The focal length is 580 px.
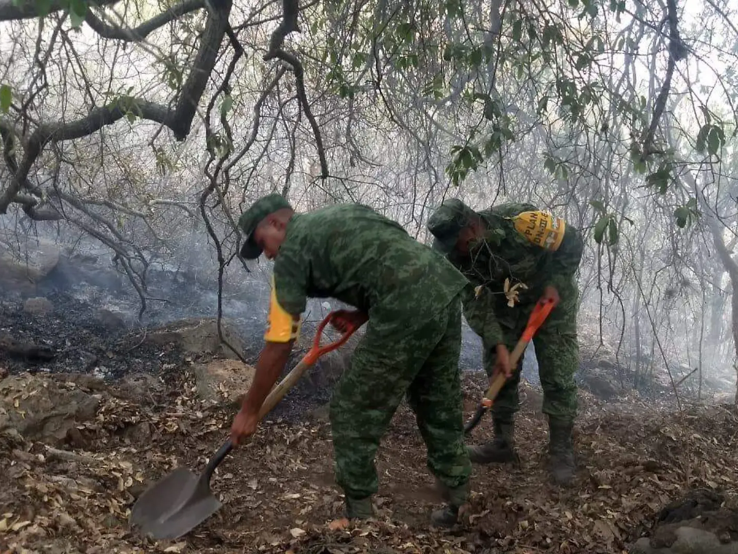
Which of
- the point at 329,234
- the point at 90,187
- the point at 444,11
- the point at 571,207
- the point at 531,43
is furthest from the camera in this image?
the point at 571,207

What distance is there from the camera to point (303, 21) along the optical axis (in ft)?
14.2

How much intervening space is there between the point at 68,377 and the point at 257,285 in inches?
259

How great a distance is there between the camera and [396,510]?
3.15 metres

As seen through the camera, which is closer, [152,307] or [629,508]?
[629,508]

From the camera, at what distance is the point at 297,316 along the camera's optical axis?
2.50 meters

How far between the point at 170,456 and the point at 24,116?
2100mm

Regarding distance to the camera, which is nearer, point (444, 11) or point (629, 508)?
point (629, 508)

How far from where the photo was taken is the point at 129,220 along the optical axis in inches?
291

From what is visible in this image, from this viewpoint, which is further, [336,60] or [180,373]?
[180,373]

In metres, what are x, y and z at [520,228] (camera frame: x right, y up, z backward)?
(0.93, 0.30, -3.52)

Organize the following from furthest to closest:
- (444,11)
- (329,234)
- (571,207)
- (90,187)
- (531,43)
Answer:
(571,207) → (90,187) → (444,11) → (531,43) → (329,234)

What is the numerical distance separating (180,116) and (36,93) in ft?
2.91

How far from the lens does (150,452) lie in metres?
3.45

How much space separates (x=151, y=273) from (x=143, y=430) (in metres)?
6.55

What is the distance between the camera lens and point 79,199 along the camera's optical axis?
18.8 ft

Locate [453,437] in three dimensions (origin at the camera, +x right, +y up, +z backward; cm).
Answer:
(42, -80, -285)

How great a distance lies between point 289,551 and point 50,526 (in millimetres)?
955

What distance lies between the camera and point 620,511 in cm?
297

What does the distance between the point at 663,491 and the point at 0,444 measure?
11.3ft

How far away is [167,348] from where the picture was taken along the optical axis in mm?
5359

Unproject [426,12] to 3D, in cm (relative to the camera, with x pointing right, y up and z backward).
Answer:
(35, 161, -351)

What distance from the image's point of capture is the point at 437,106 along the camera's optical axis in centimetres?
537
